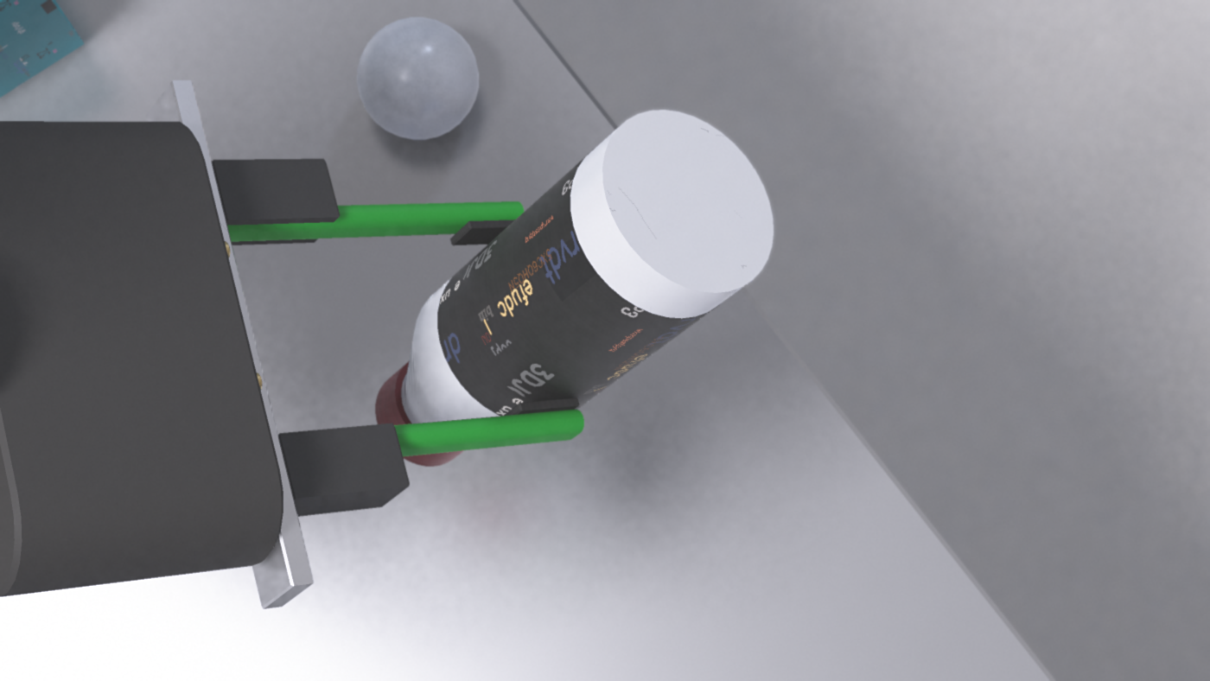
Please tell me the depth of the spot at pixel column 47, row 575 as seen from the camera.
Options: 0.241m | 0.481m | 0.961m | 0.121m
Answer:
0.481m
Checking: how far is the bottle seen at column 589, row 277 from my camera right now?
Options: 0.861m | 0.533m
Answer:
0.533m
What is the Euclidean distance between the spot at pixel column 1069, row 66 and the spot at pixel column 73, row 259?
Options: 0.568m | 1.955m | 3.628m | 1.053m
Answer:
1.053m
